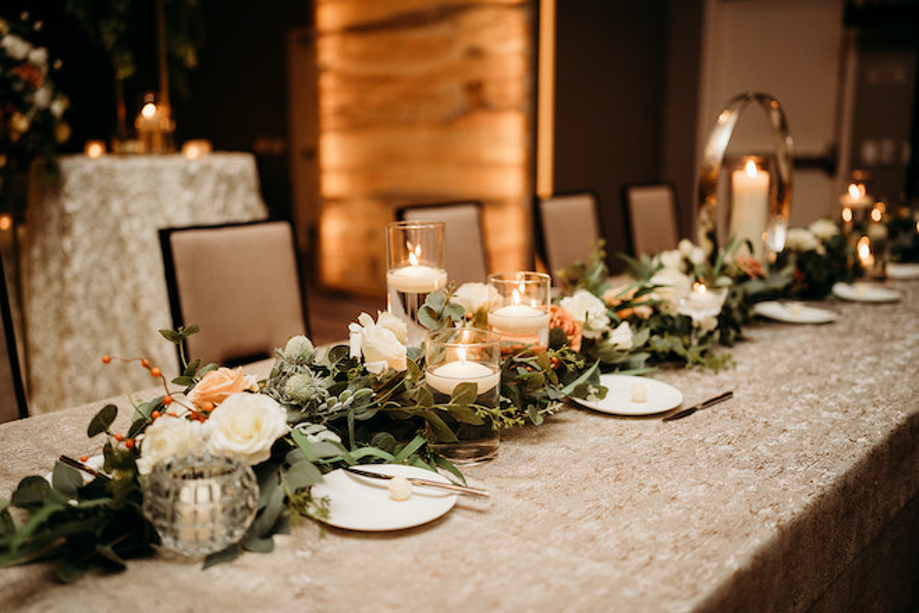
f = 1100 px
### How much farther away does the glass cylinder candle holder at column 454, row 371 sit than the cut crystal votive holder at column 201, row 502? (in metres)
0.23

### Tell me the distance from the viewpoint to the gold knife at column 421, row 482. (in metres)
1.20

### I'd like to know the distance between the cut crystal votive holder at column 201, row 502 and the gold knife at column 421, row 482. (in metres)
0.26

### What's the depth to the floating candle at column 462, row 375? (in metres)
1.27

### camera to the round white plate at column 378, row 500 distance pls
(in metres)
1.18

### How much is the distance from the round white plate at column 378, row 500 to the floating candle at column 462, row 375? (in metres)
0.18

